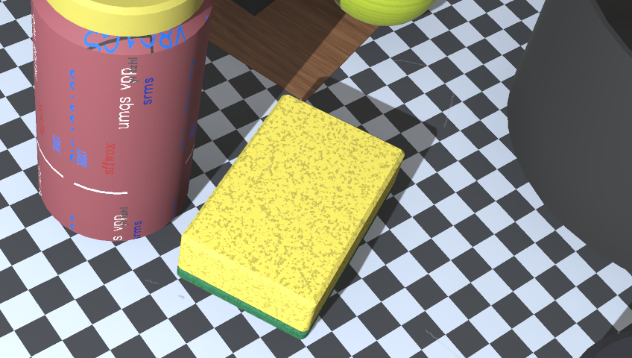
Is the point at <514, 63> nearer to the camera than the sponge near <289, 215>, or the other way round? the sponge near <289, 215>
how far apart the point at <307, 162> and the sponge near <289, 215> around 1.3 inches
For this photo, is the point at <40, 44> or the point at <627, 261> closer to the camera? the point at <40, 44>
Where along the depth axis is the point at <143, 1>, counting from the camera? around 16.2 inches
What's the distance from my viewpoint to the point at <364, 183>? around 20.9 inches
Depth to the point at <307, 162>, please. around 21.0 inches
